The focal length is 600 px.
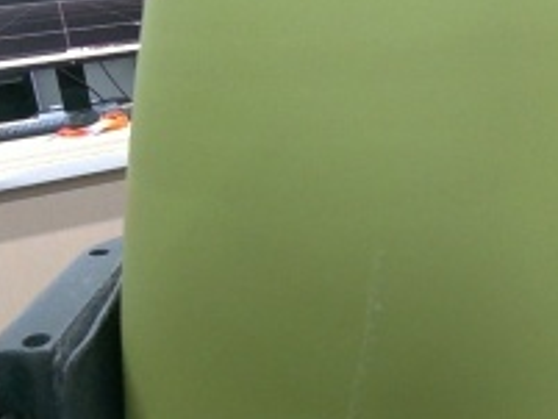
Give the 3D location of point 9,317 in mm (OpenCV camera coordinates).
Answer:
(-619, 251, 1415)

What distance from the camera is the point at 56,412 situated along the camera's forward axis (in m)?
0.07

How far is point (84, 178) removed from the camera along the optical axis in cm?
137.5

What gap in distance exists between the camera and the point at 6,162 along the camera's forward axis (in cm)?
130.4

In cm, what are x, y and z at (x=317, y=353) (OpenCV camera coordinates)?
(0.4, 1.4, 5.9)

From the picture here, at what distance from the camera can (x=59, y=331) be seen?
72mm

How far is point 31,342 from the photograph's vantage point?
0.07 m

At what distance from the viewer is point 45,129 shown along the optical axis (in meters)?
1.52

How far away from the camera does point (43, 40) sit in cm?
165.0

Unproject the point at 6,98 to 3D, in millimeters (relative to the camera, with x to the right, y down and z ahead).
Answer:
(-1480, -604, 3382)

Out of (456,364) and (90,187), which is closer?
(456,364)

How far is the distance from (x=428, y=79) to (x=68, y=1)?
178.1cm

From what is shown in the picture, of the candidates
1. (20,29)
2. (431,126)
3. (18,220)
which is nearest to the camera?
(431,126)

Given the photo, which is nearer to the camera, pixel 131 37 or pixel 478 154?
pixel 478 154

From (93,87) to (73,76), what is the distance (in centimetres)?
7.5

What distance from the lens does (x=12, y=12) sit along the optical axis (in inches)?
63.14

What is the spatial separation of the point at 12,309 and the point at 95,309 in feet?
4.83

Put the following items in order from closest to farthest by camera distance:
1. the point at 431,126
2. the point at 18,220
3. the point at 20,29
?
the point at 431,126 < the point at 18,220 < the point at 20,29

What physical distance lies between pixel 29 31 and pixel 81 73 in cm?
19.2

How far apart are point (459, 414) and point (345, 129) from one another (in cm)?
3.0

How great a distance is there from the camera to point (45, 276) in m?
1.41

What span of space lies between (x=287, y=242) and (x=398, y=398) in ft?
0.06
